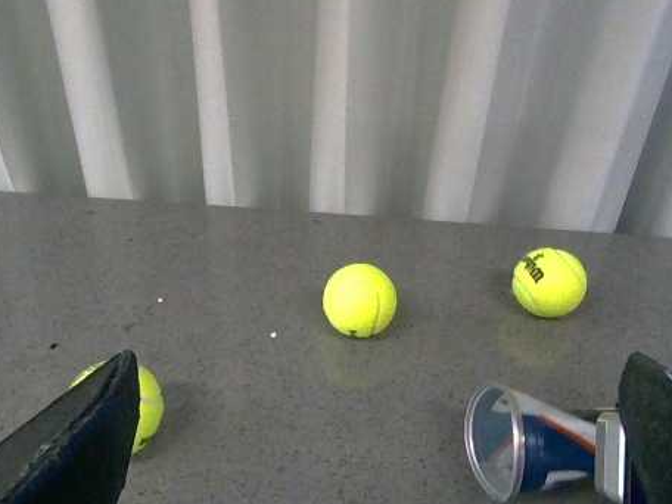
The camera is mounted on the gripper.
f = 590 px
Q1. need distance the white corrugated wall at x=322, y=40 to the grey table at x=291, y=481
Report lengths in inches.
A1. Around 18.2 in.

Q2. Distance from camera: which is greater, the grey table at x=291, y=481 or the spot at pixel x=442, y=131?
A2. The spot at pixel x=442, y=131 is further away.

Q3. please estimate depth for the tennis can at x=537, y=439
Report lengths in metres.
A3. 0.355 m or so.

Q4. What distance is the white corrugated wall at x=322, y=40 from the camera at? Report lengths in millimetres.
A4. That's 652 mm.

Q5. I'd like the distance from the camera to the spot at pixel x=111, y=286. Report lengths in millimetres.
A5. Roughly 596 mm.

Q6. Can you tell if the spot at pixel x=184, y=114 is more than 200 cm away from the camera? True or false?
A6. False.

